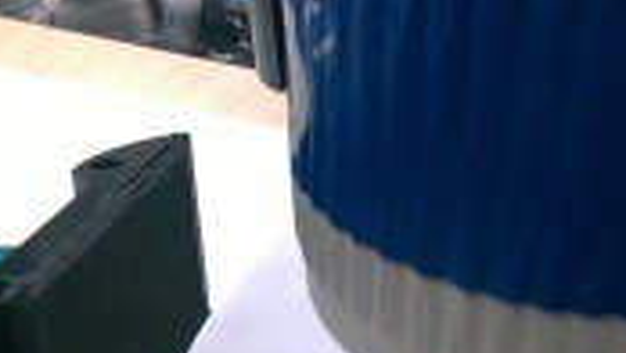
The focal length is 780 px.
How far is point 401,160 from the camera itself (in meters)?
0.057

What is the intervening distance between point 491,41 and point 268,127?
430 millimetres

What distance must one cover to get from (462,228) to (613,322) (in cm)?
1.4

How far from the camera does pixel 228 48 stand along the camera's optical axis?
206.3 cm

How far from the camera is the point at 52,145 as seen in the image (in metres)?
0.439

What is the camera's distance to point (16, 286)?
8.6 centimetres

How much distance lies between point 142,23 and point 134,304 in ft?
6.356

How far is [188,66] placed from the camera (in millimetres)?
558

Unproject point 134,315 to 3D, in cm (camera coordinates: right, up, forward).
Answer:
(-2.2, -1.7, 10.3)

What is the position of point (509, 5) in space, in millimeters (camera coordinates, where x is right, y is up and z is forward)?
(12, 11, 47)

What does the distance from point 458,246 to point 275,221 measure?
1.103 ft

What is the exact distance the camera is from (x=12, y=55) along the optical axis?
55.5 cm

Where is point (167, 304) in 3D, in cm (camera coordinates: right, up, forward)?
(-1.9, -1.7, 11.2)

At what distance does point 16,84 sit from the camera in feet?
1.633

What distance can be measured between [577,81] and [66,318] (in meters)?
0.063

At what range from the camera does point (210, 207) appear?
40.0cm

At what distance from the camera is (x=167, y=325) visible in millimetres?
112

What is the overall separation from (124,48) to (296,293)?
11.91 inches
